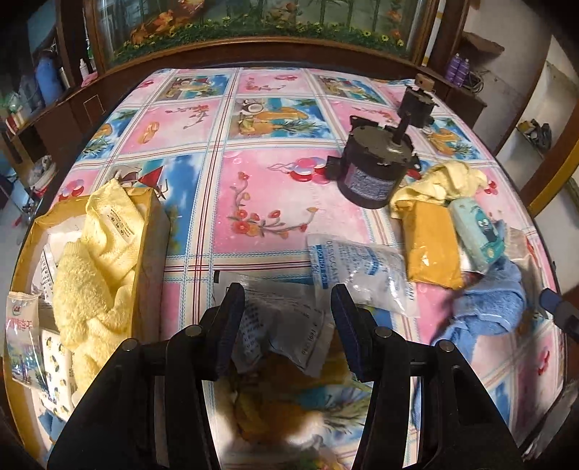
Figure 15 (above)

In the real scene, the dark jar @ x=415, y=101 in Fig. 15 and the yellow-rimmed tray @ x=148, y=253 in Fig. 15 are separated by four hundred three millimetres, point to point.
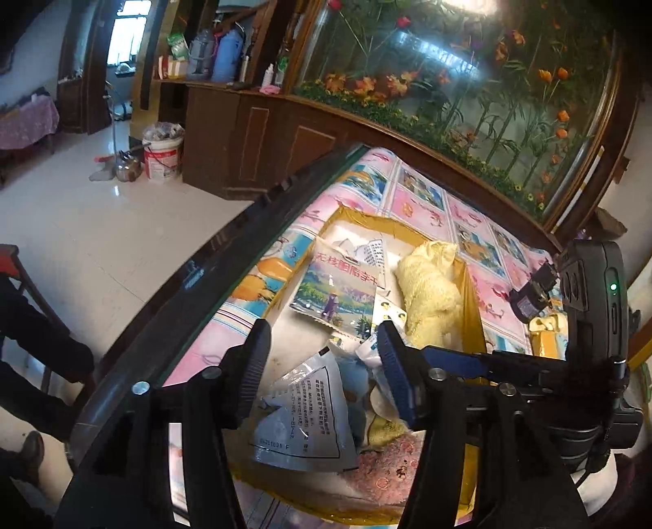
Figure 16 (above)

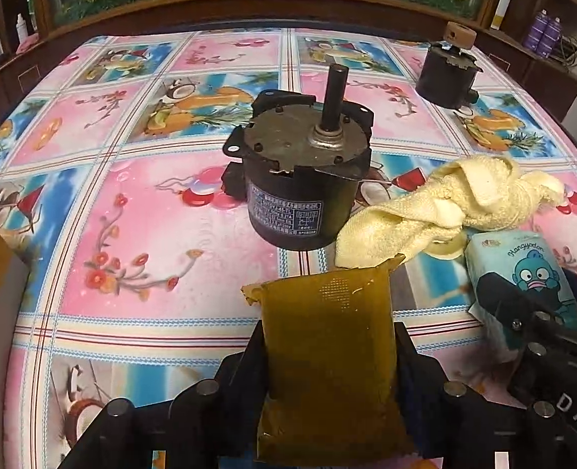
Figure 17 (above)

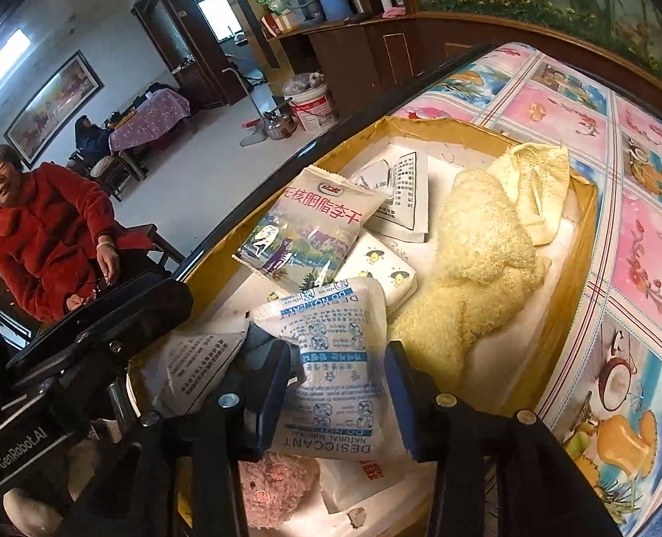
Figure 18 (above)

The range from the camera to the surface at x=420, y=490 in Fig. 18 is ninety-eight millimetres.
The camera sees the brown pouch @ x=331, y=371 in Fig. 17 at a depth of ninety-one millimetres.
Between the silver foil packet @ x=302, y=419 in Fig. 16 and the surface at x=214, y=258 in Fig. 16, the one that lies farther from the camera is the surface at x=214, y=258 in Fig. 16.
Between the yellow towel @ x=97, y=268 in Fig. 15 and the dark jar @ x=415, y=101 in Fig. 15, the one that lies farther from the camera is the dark jar.
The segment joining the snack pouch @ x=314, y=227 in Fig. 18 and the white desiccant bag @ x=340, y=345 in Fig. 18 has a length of seventy-seven millimetres.
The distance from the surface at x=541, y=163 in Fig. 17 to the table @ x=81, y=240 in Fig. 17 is three hundred ninety millimetres.
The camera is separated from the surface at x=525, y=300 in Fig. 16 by three hundred seven millimetres.
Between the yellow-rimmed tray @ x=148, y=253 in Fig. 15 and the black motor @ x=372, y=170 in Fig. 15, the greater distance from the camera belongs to the black motor.
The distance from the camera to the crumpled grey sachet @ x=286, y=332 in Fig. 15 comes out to one hundred fifteen millimetres.
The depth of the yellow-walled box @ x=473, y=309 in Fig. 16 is two hundred thirty-five millimetres.
